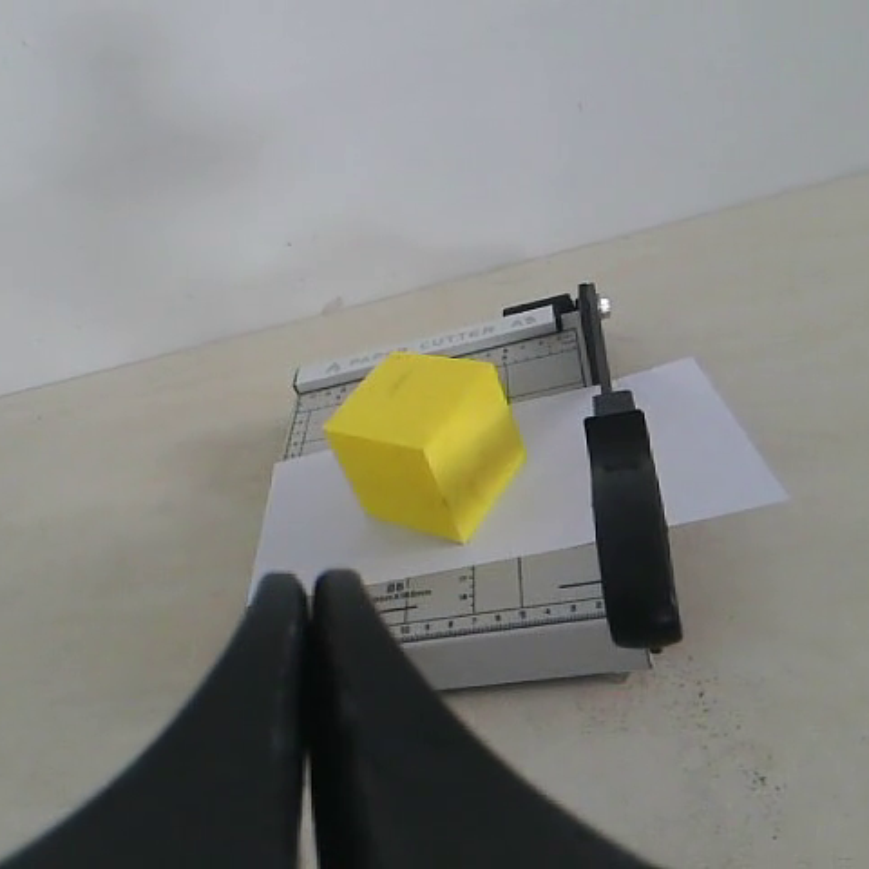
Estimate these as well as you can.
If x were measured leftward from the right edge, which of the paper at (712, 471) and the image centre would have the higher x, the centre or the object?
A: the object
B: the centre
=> B
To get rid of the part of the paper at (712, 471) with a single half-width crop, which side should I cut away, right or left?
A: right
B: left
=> A
